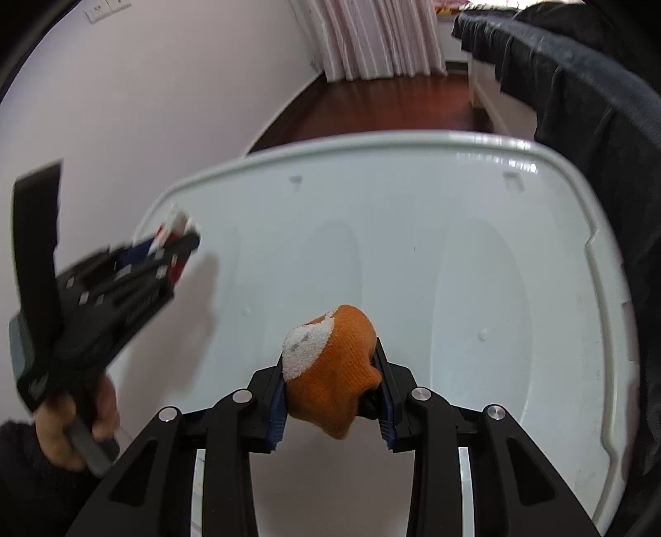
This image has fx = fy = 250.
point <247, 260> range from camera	23 cm
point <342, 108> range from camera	114 cm
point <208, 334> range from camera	20 cm
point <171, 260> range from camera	14 cm
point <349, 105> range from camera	114 cm
